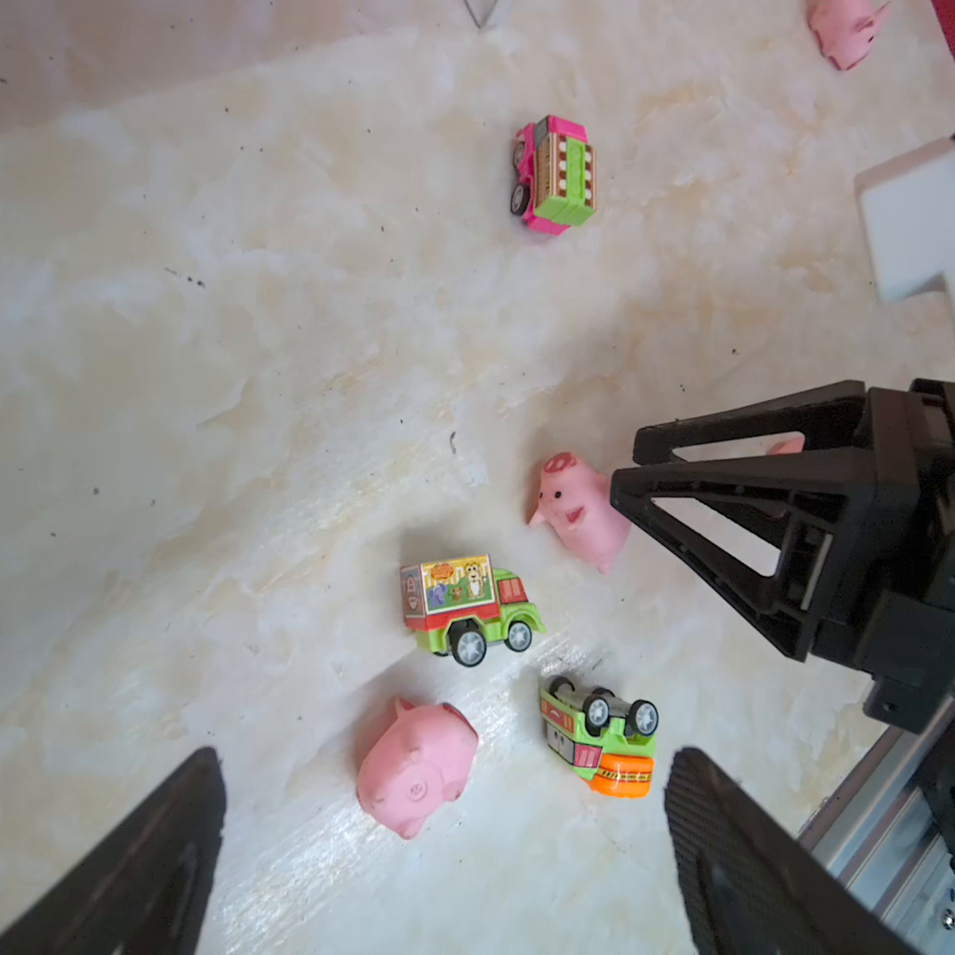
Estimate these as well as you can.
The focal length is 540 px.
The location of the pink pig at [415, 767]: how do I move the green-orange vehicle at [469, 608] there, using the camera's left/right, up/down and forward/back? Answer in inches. left by 0.7, down by 1.9, back by 0.6
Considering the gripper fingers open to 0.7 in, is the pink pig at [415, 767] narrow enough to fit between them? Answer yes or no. No
